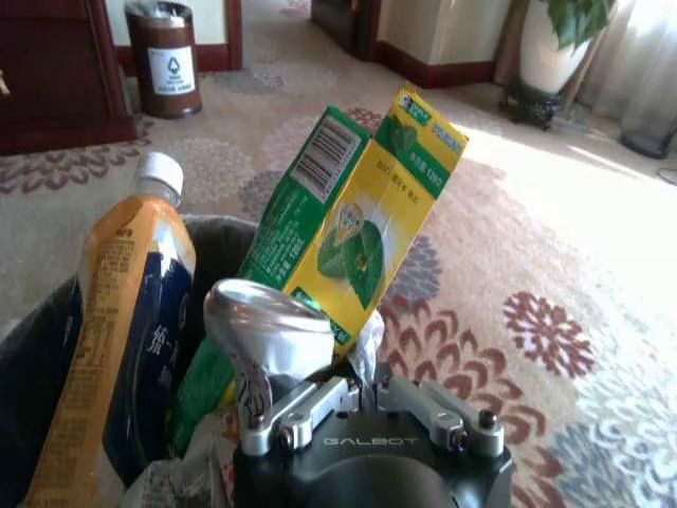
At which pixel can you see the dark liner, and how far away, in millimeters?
(48, 340), 178 millimeters

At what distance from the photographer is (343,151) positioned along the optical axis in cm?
16.6

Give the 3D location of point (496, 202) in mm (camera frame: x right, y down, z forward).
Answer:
(533, -153, 1203)

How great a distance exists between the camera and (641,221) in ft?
4.14

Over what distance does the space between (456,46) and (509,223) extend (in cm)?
117.4

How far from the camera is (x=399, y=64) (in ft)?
6.67

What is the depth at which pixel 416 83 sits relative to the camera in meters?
1.95

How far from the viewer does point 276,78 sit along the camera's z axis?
5.585 feet

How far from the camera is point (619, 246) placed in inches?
44.61

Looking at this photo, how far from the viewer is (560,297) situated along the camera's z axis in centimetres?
92.3

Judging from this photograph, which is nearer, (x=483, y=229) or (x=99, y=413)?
(x=99, y=413)

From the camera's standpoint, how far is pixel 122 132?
44.15 inches

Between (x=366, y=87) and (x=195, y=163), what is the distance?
1.03m

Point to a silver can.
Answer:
[264, 328]

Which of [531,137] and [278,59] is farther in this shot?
[278,59]

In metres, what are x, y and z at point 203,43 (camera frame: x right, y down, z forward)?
(-0.656, -0.760, 1.598)

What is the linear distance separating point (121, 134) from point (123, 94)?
97 millimetres

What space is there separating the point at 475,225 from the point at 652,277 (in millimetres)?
530

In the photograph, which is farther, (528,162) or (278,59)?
(278,59)
